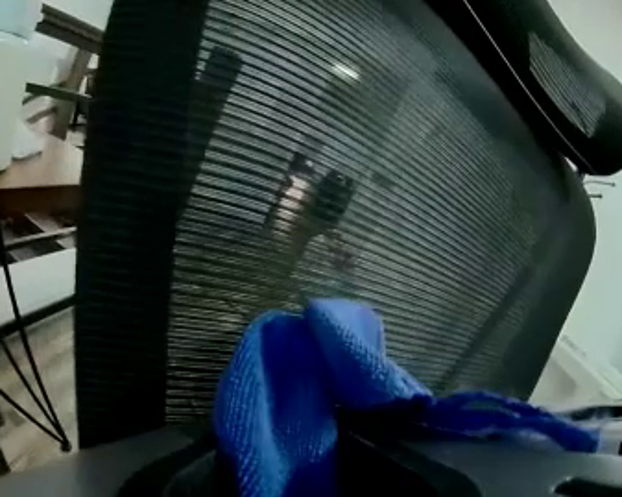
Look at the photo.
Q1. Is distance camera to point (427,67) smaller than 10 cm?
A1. nope

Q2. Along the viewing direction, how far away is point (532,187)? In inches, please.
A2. 9.5

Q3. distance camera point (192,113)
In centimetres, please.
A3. 10.4

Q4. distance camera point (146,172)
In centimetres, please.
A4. 9.7

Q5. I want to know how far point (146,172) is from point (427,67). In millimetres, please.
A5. 183

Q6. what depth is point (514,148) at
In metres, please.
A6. 0.219

